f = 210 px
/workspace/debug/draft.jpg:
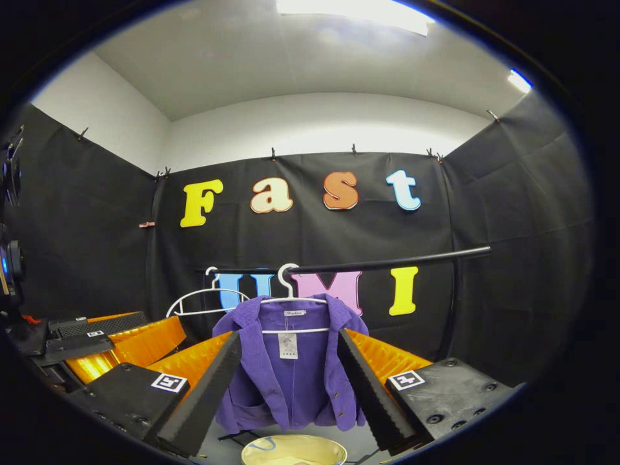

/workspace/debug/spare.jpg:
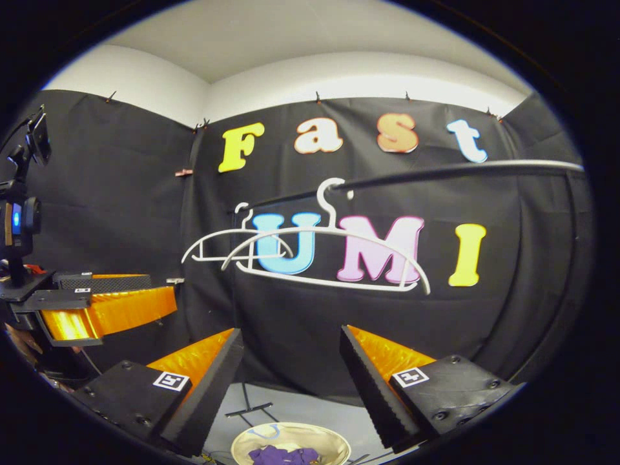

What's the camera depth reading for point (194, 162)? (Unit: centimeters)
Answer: 102.1cm
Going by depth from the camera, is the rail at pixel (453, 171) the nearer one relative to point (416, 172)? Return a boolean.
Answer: true
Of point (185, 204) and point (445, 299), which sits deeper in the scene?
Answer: point (185, 204)
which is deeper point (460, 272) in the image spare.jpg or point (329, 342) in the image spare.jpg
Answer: point (329, 342) in the image spare.jpg
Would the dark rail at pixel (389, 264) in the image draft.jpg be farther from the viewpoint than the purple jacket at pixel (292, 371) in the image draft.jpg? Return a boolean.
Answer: false
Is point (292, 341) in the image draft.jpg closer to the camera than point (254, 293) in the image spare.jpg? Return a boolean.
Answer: true
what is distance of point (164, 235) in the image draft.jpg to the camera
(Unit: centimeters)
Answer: 97.4cm
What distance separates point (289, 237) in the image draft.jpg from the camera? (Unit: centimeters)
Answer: 101.9cm
